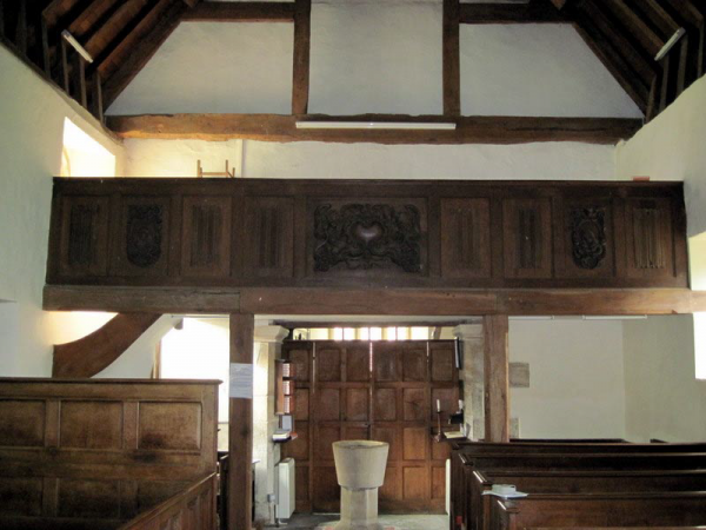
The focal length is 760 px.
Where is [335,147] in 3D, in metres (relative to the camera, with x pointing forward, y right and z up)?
(9.18, -0.21, 1.41)

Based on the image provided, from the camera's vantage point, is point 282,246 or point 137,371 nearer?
point 282,246

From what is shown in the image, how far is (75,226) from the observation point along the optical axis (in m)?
7.25

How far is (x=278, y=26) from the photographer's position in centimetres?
907

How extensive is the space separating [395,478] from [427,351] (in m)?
1.93

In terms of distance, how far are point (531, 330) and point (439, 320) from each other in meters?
1.37

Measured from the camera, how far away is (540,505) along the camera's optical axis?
440 cm

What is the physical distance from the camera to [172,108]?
892 cm

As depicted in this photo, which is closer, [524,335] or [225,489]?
[225,489]

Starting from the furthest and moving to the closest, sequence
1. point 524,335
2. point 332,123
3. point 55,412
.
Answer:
point 524,335, point 332,123, point 55,412

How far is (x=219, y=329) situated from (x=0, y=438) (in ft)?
14.5

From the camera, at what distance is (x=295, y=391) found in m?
11.5

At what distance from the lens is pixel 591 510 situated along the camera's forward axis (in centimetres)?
441

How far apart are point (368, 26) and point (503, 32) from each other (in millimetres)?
1590

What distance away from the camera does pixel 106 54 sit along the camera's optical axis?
8.30m

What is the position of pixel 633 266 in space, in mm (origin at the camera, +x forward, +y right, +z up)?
(7203, 2651, -17)

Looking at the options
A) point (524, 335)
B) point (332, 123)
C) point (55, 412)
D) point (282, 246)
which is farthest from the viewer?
point (524, 335)

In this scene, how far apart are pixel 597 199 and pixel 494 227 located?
40.2 inches

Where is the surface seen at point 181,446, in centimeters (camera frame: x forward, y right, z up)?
(574, -129, -137)

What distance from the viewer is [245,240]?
7.22m

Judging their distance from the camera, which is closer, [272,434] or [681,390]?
[681,390]

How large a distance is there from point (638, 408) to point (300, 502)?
4.95 metres

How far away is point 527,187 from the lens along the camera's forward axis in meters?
7.29
